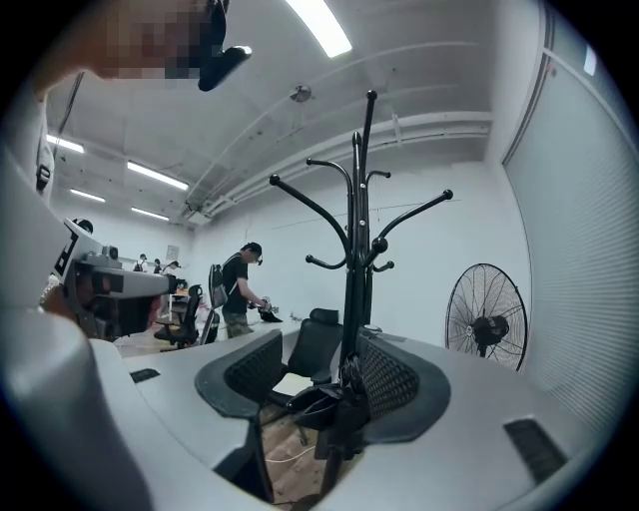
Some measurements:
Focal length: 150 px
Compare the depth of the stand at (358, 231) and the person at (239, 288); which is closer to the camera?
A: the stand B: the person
A
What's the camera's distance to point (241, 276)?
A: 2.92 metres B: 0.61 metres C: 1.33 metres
C
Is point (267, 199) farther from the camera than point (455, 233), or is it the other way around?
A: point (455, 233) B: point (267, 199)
B
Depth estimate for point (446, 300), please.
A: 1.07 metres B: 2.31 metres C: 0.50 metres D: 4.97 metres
A
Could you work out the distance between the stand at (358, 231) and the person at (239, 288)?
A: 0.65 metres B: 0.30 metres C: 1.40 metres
C
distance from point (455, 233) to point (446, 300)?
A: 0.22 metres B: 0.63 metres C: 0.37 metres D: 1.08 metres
B
